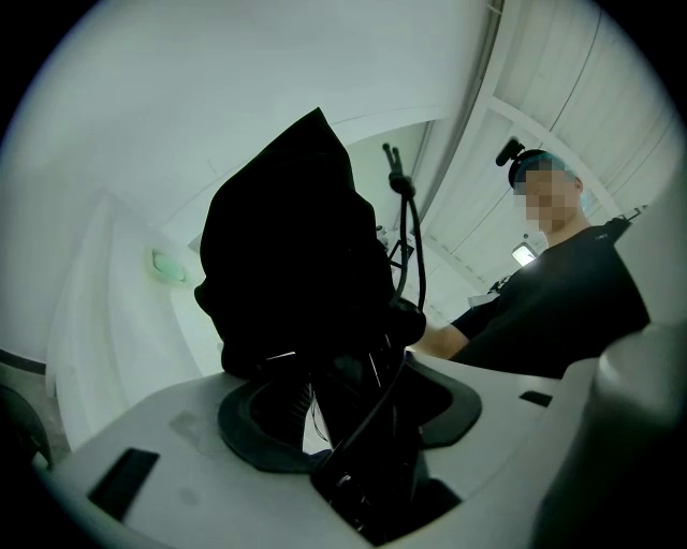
In this picture, how far from the camera is pixel (454, 264)? Tell me briefly.
Answer:
2.18 m or so.
depth from camera for pixel (374, 160)
Tell me briefly.
Answer:
Roughly 0.91 m.
depth of pixel (495, 277)
Tell me briefly.
Answer:
1.82 m, roughly.
How far off is pixel (449, 204) from pixel (398, 204)? Answer in a sentence.
Answer:
I'd say 0.63 m.
